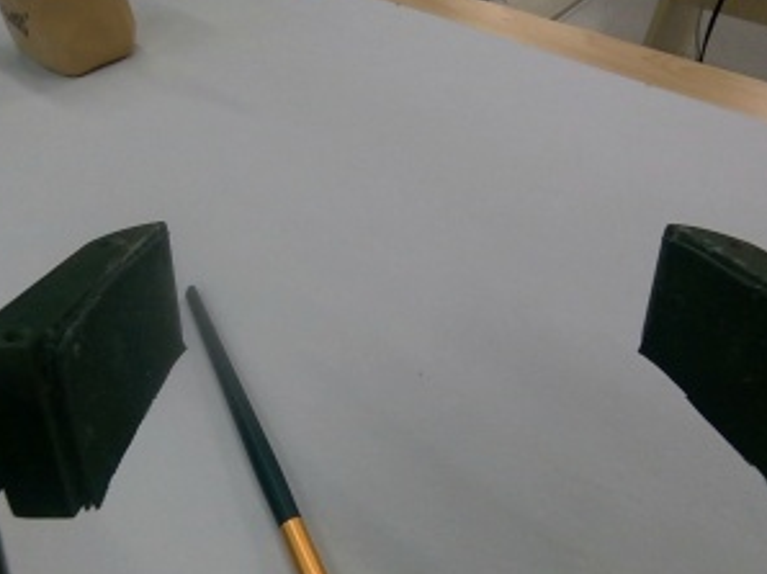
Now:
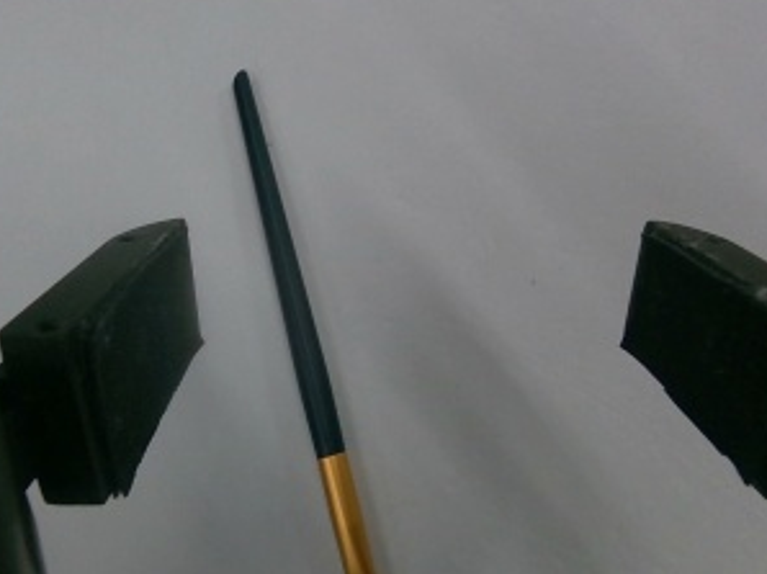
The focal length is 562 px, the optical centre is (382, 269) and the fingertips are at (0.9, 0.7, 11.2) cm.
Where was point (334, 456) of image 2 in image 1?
[296, 518]
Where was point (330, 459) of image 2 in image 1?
[294, 521]
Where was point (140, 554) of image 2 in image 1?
out of view
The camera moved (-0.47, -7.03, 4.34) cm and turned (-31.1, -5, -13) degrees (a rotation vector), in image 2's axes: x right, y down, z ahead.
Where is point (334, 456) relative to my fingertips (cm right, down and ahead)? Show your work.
Match in image 1: (296, 518)
Lens distortion: small
Without the rotation = (296, 518) rotated by (31.1, 5, 13) degrees = (335, 181)
Disparity in y = 181 - 456 = -275 px
Pixels from centre = 181 - 269 = -88 px
Depth = (focal length · move down - pixels from centre · move ahead) / disparity = (562 · (-7.03) - (-88) · 4.34) / (-275) = (-3950.86 - (-381.92)) / (-275) = -3568.94 / (-275) = 13.0 cm
Right of the camera = (x - centre x) · depth / focal length = (334 - 382) · 13.0 / 562 = -1.1 cm
Down from the camera = (y - centre y) · depth / focal length = (456 - 269) · 13.0 / 562 = 4.3 cm
Offset = (right, down, depth) - fingertips = (-1.1, 4.3, 13.0) - (0.9, 0.7, 11.2) = (-2.0, 3.6, 1.8) cm
If I closed now, would that point be between the fingertips? no
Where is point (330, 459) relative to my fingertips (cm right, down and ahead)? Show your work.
Match in image 1: (294, 521)
Lens distortion: small
Without the rotation = (294, 521) rotated by (31.1, 5, 13) degrees = (333, 184)
Disparity in y = 184 - 459 = -275 px
Pixels from centre = 184 - 269 = -85 px
Depth = (focal length · move down - pixels from centre · move ahead) / disparity = (562 · (-7.03) - (-85) · 4.34) / (-275) = (-3950.86 - (-368.9)) / (-275) = -3581.96 / (-275) = 13.0 cm
Right of the camera = (x - centre x) · depth / focal length = (330 - 382) · 13.0 / 562 = -1.2 cm
Down from the camera = (y - centre y) · depth / focal length = (459 - 269) · 13.0 / 562 = 4.4 cm
Offset = (right, down, depth) - fingertips = (-1.2, 4.4, 13.0) - (0.9, 0.7, 11.2) = (-2.1, 3.7, 1.8) cm
If I closed now, would that point be between the fingertips? no
